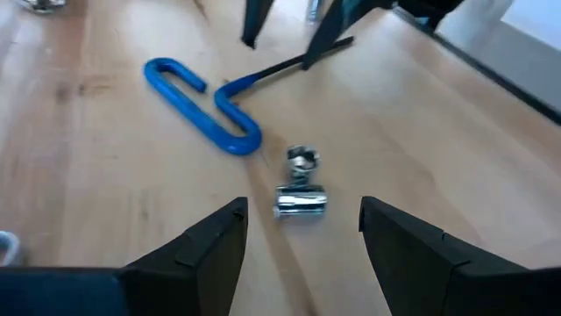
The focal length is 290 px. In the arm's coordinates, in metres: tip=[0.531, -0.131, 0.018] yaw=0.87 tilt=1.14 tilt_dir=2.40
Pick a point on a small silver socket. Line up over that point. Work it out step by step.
Small silver socket: pixel (301, 190)
Going straight down, the gripper lands at: (301, 239)
Offset right in the image ~ 0.000 m
Offset up in the image ~ 0.016 m
Image right, in the arm's axes = (cos(yaw), sin(yaw)) = (cos(0.87), sin(0.87)) = (0.645, 0.764)
Image up, in the arm's axes = (-sin(yaw), cos(yaw)) = (-0.764, 0.645)
Move = offset right * image right + offset up * image up = 0.000 * (0.645, 0.764) + 0.016 * (-0.764, 0.645) = (-0.012, 0.010) m
New position = tip + move = (0.531, -0.131) + (-0.012, 0.010) = (0.519, -0.121) m
Length of the move = sqrt((-0.012)**2 + 0.010**2) = 0.016 m
Lined up already (within 0.02 m)? 0.016 < 0.02, so yes
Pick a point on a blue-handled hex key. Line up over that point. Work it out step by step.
Blue-handled hex key: pixel (197, 115)
Going straight down, the gripper lands at: (301, 239)
Offset right in the image ~ -0.057 m
Offset up in the image ~ 0.068 m
Image right, in the arm's axes = (cos(yaw), sin(yaw)) = (cos(0.87), sin(0.87)) = (0.645, 0.764)
Image up, in the arm's axes = (-sin(yaw), cos(yaw)) = (-0.764, 0.645)
Move = offset right * image right + offset up * image up = -0.057 * (0.645, 0.764) + 0.068 * (-0.764, 0.645) = (-0.089, 0.000) m
New position = tip + move = (0.531, -0.131) + (-0.089, 0.000) = (0.442, -0.131) m
Length of the move = sqrt((-0.089)**2 + 0.000**2) = 0.089 m
Lined up already (within 0.02 m)? 0.089 >= 0.02, so no
